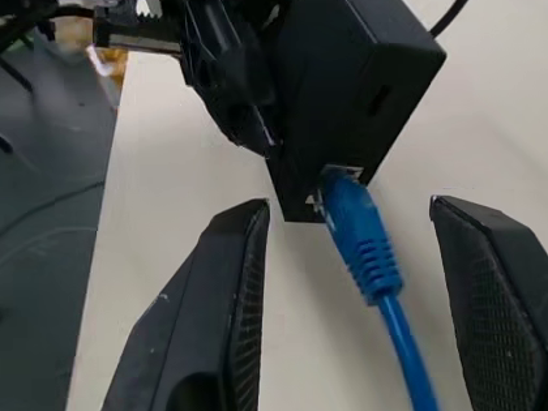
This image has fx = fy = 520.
i need the depth for point (209, 316)
Measure in m. Answer: I'd say 0.066 m.
At what distance from the camera does point (185, 33) appear? Measure in m. Answer: Roughly 0.177 m from the viewpoint.
What's the z-distance of point (320, 63) from the camera? Measure in m. Answer: Estimated at 0.116 m.
What's the camera depth reading for point (258, 352)? Measure in m. Answer: The depth is 0.080 m.
I'm trying to figure out if point (206, 47) or point (322, 142) is closer to the camera. Which? Answer: Point (322, 142) is closer.
